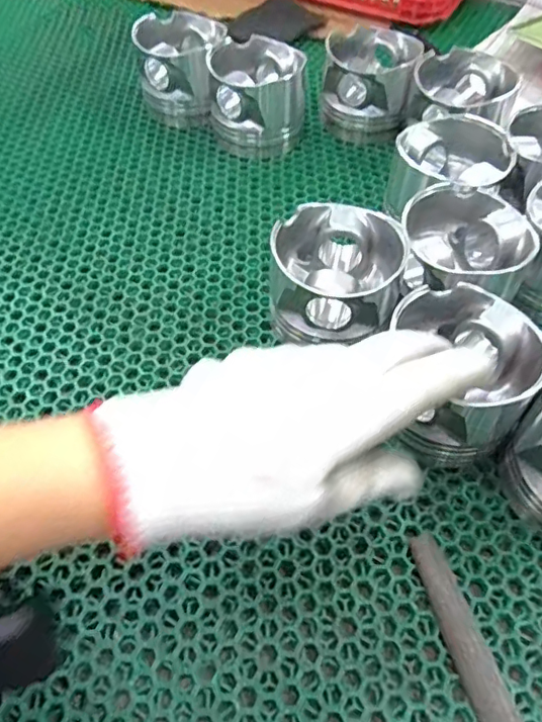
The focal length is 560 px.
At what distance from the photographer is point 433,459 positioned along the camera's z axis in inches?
13.75

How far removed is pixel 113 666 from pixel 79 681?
0.017m

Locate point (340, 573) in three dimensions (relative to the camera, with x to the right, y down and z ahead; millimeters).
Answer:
(38, 117, 310)

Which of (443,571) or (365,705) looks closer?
(365,705)

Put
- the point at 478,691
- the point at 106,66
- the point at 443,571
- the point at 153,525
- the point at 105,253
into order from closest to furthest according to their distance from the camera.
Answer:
the point at 153,525
the point at 478,691
the point at 443,571
the point at 105,253
the point at 106,66

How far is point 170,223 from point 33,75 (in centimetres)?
30.5

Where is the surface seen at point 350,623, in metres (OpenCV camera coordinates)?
(0.042, 0.138, 0.296)

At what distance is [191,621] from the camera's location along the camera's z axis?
0.296 metres

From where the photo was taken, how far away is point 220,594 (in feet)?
0.997

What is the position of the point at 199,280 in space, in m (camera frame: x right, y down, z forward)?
(-0.056, -0.063, 0.440)

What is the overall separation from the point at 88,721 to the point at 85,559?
0.078 m

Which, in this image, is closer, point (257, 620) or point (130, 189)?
point (257, 620)

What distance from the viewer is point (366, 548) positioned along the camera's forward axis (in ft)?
1.045

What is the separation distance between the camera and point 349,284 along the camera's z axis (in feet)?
1.158

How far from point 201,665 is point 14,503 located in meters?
0.149

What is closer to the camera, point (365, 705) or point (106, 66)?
point (365, 705)

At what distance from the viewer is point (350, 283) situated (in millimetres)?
354

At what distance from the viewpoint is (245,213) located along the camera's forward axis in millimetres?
486

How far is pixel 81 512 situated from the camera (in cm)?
20.0

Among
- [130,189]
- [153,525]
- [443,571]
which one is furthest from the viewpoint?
[130,189]

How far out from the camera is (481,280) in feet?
1.190

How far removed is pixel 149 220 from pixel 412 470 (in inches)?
12.84
